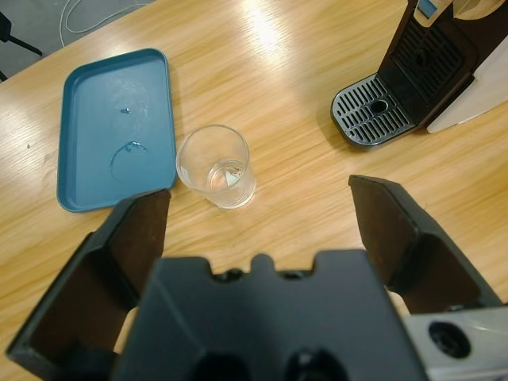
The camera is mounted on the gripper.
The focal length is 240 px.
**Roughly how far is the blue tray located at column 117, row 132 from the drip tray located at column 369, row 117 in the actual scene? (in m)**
0.341 metres

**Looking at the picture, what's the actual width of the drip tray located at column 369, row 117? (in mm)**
75 millimetres

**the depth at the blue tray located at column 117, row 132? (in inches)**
13.4 inches

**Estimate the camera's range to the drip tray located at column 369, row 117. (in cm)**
27.8 centimetres

